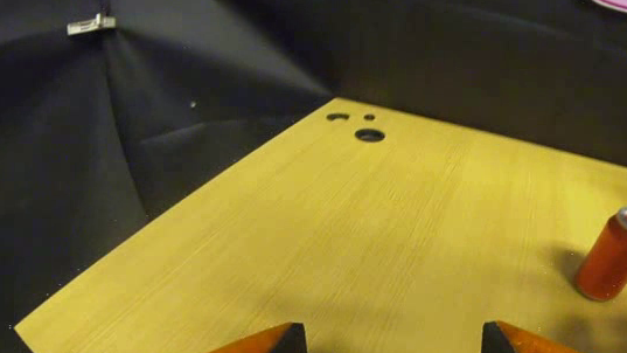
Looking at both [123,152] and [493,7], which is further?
[123,152]

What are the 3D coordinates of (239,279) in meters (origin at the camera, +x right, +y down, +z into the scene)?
(-0.081, 0.122, 0.377)

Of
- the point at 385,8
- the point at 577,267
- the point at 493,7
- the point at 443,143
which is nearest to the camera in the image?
the point at 577,267

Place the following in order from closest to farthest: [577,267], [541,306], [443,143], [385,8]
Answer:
1. [541,306]
2. [577,267]
3. [385,8]
4. [443,143]

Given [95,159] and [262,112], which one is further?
[262,112]

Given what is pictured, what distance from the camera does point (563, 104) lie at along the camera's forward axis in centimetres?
51.6

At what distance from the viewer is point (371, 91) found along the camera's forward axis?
0.71 metres

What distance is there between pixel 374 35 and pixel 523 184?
0.39m

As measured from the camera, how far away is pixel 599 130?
50.4 centimetres

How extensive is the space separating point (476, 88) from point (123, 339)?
658 mm

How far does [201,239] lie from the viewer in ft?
1.41

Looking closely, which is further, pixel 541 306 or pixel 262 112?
pixel 262 112

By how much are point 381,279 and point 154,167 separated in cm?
61.1

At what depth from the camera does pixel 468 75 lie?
58.0 centimetres

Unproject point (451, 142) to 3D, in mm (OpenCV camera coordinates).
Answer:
(250, -72, 645)

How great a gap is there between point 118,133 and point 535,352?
2.602ft

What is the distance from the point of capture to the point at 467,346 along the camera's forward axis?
29.2 cm

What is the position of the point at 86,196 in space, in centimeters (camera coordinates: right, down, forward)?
(-48.0, 5.1, 68.1)

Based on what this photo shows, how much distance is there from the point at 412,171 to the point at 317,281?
27.4cm

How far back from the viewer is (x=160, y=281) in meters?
0.37

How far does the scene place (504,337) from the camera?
0.406 feet

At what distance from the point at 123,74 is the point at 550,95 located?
800 mm

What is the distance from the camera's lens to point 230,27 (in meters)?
0.71
